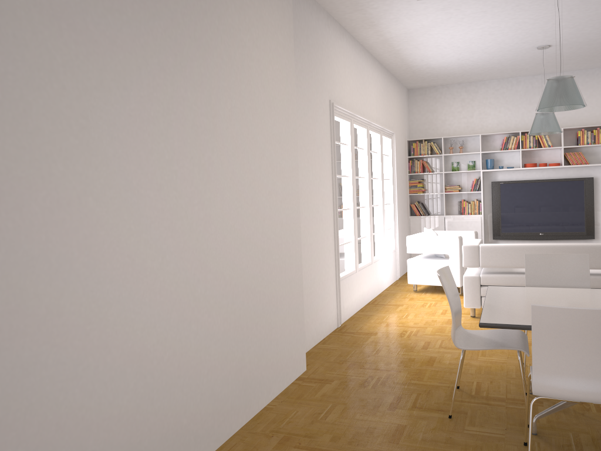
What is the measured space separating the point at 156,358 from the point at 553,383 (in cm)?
194

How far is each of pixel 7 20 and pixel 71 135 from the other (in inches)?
18.4

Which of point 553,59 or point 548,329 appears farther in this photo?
point 553,59

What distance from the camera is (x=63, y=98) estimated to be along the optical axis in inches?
82.0

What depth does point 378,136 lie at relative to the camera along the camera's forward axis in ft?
26.1

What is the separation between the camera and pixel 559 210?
30.2 ft

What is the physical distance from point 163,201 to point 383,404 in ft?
7.00

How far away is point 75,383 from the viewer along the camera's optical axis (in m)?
2.10

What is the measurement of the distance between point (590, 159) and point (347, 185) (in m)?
5.19

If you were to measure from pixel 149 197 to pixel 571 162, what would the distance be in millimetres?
8411

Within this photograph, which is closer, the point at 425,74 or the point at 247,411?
the point at 247,411

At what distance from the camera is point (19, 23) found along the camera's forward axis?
1.90 meters

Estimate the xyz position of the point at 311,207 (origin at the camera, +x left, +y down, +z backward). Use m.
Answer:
(-0.11, -0.07, -5.15)

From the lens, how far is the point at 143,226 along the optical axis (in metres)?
2.52

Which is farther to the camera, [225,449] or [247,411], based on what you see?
[247,411]

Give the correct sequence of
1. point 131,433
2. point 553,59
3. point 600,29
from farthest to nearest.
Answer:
point 553,59
point 600,29
point 131,433

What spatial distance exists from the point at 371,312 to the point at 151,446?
14.1ft

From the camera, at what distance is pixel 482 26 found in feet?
21.2

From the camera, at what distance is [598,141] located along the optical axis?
8.81m

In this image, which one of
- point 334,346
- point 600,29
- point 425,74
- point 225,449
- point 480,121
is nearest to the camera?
point 225,449

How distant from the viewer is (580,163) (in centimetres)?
892

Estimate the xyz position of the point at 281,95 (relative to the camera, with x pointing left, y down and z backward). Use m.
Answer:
(0.15, -0.93, -4.08)

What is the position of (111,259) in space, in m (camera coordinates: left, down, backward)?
(0.84, 0.20, -2.31)
